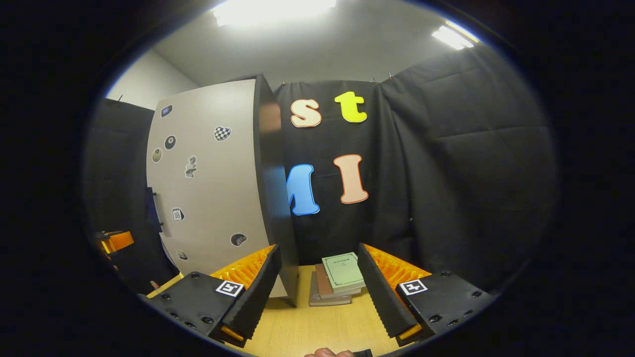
Say the depth of the surface at (x=439, y=246). [inches] No need to be exact. Format: JSON
Answer: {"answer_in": 20}
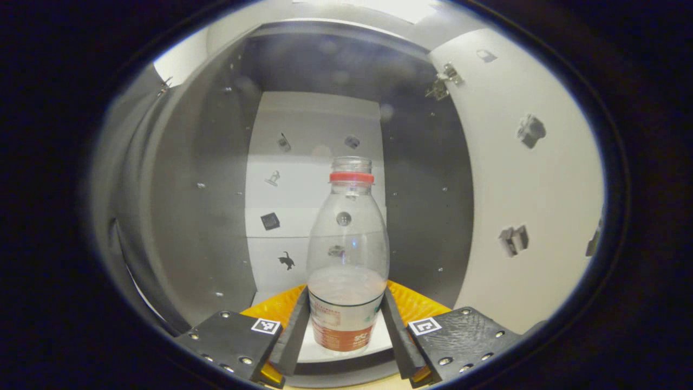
Say the depth of the surface at (x=391, y=223). [inches] No need to be exact. Format: JSON
Answer: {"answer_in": 17}
